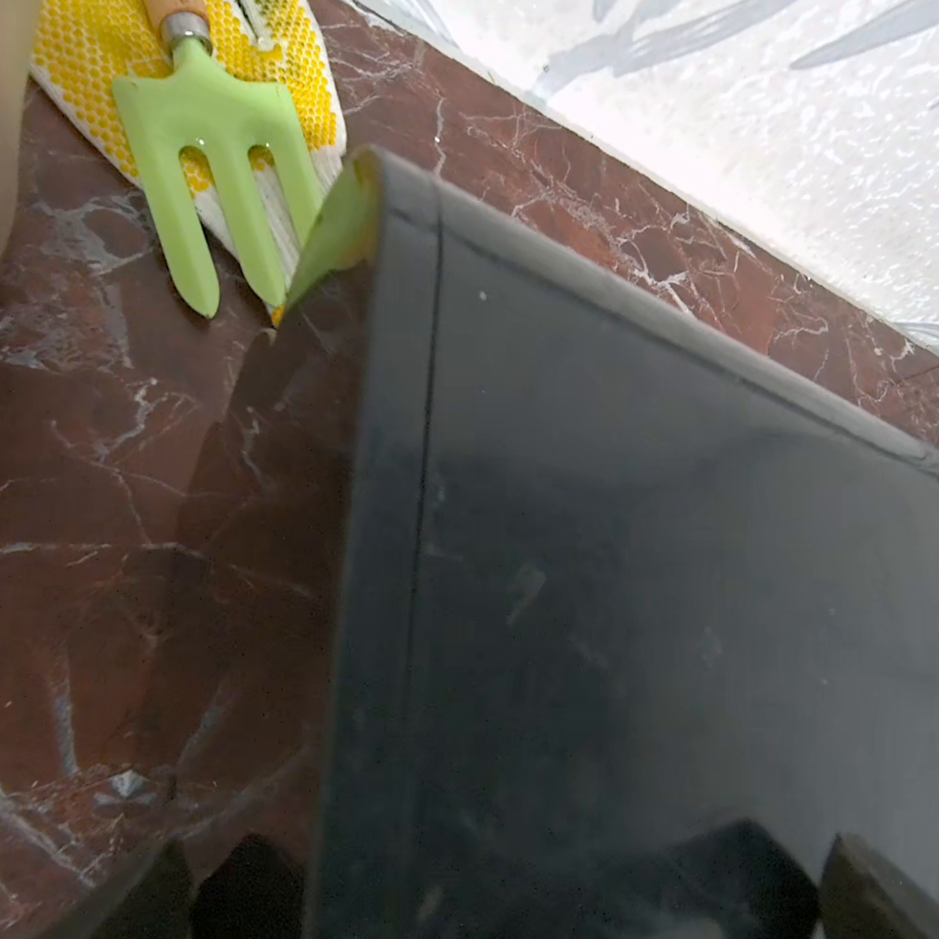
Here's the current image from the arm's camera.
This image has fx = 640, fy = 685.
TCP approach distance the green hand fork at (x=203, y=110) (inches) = 9.2
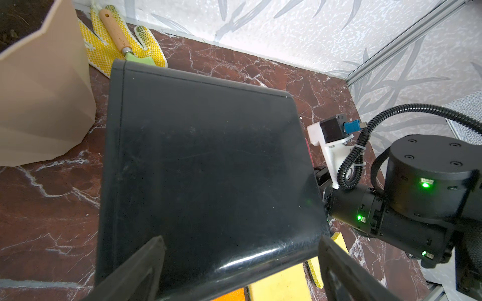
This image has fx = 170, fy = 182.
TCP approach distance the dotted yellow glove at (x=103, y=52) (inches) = 11.2
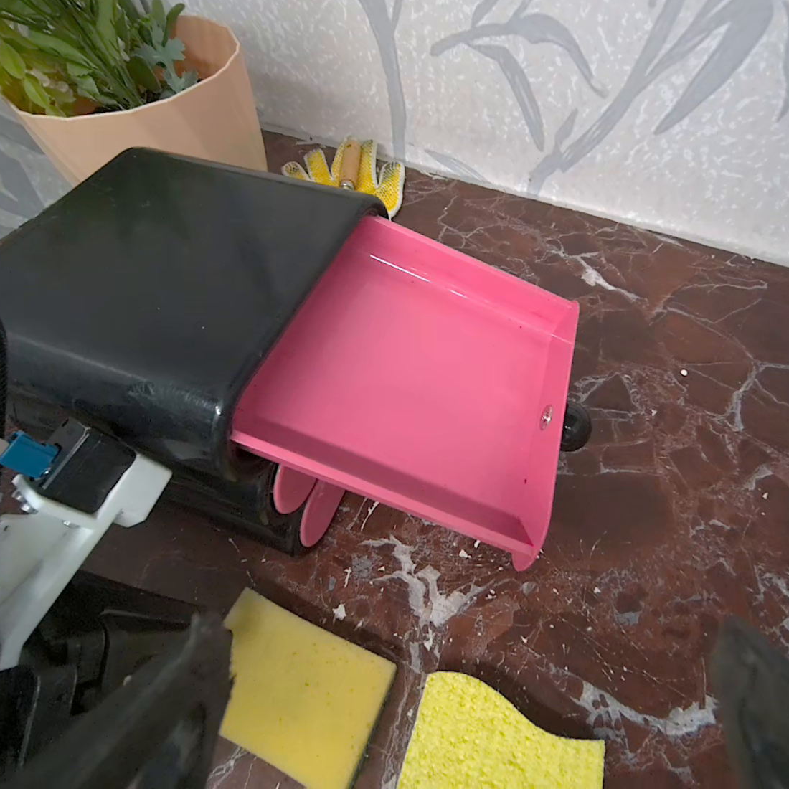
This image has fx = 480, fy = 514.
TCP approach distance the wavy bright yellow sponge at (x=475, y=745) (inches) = 3.8
